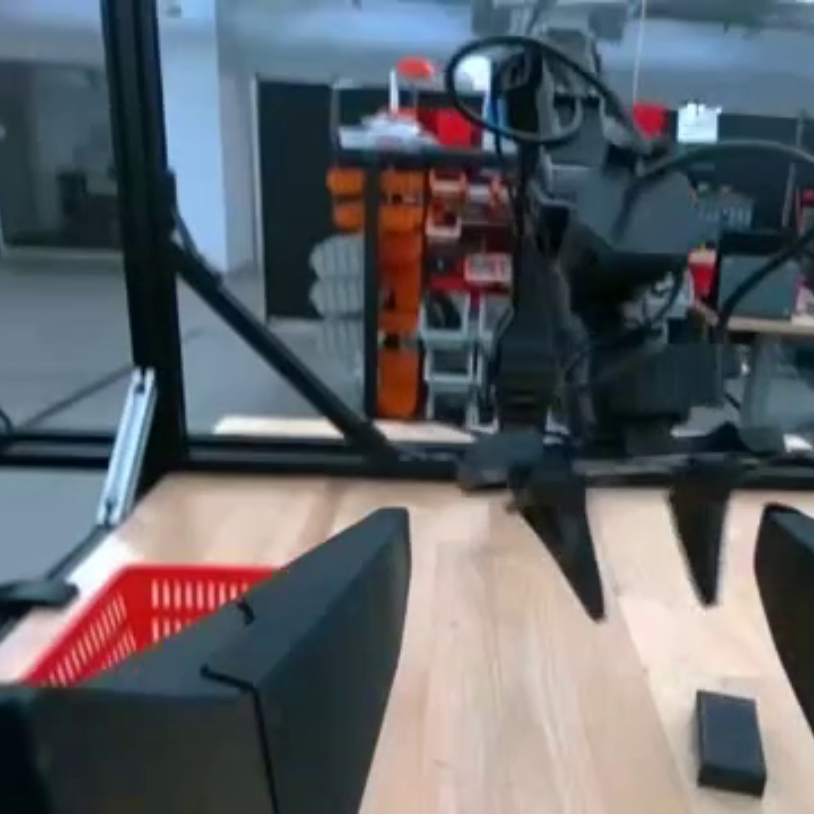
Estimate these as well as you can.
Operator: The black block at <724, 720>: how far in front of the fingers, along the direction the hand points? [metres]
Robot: 0.233 metres
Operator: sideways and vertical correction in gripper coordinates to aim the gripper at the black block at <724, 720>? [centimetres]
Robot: Right: 11.2 centimetres and down: 25.6 centimetres
